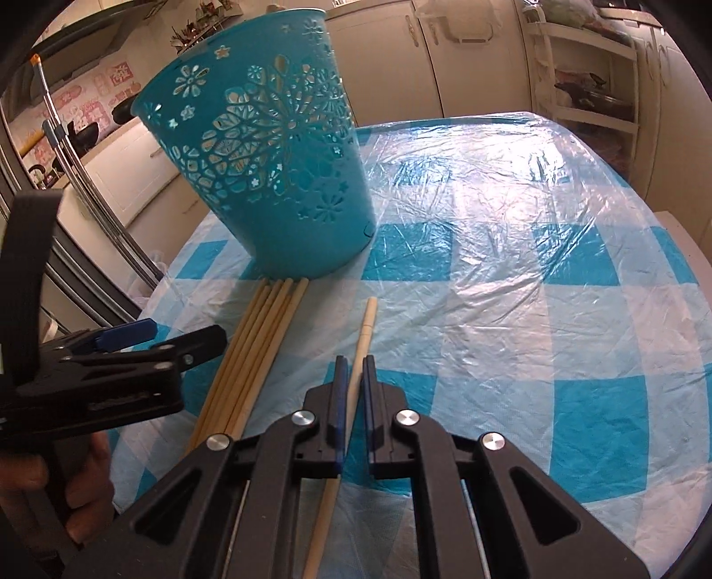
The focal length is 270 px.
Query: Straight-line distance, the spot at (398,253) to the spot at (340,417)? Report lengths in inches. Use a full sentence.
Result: In the real scene, the spot at (398,253) and the spot at (340,417) are separated by 4.9 inches, point to point.
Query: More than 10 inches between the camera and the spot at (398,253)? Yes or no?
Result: no
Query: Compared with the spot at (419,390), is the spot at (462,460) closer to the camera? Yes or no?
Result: yes
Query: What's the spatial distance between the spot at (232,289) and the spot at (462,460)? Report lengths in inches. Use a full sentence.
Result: A straight line from the spot at (232,289) to the spot at (462,460) would be 8.1 inches long.
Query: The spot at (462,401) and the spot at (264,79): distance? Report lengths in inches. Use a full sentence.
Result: The distance of the spot at (462,401) from the spot at (264,79) is about 6.7 inches.
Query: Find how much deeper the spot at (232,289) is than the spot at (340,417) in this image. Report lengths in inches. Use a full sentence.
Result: The camera's distance to the spot at (232,289) is greater than its distance to the spot at (340,417) by 5.2 inches.
